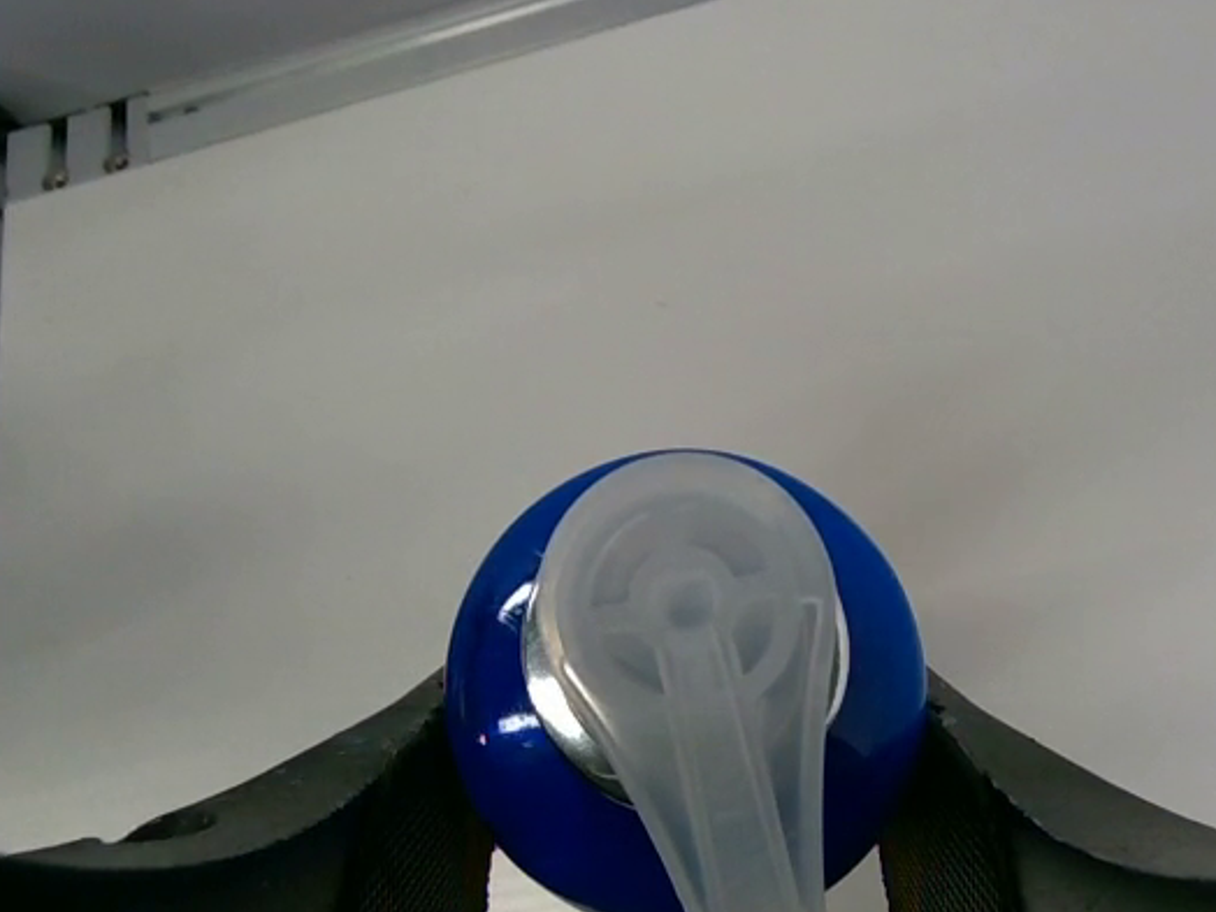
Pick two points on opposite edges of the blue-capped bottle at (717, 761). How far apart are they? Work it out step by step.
Actual span ≈ 5.2 cm
Endpoints: (447, 703), (894, 800)
Span in pixels = √((894 - 447)² + (800 - 703)²) = 457 px
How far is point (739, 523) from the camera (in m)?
0.096
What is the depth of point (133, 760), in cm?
29.3
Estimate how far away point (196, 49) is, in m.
0.431
